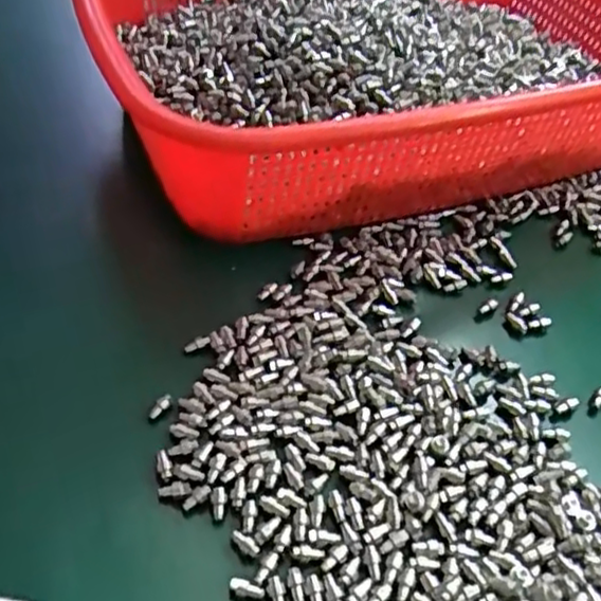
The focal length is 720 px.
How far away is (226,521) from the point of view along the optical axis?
0.229m

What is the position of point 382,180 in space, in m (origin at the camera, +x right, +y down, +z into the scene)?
(0.034, -0.050, 0.296)

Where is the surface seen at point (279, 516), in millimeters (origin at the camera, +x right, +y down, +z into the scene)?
(-6, 67, 229)

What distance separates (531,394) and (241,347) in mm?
108

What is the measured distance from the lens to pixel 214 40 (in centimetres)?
34.8

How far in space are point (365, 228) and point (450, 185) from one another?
4.3 cm

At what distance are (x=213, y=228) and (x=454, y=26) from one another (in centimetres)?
19.0

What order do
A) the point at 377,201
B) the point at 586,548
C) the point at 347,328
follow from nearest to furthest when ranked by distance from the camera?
the point at 586,548
the point at 347,328
the point at 377,201

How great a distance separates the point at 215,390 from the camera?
0.257 metres

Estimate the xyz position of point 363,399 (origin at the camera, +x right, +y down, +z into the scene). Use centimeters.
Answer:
(2.2, 3.5, 26.0)

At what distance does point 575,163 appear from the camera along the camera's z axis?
0.345 meters

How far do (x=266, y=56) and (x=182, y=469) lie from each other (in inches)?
7.64

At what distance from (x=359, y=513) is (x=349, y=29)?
0.227 meters

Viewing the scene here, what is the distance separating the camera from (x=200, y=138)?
24.1 centimetres

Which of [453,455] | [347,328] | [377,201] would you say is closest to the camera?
[453,455]

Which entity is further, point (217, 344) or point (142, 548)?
point (217, 344)

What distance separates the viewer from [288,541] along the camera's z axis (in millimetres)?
225

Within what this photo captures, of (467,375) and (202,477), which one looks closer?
(202,477)

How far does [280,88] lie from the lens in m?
0.321

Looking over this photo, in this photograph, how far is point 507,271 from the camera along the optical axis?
0.313m

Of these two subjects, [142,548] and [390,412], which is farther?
[390,412]

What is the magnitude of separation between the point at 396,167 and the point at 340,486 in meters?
0.129

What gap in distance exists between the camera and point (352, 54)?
32.4cm
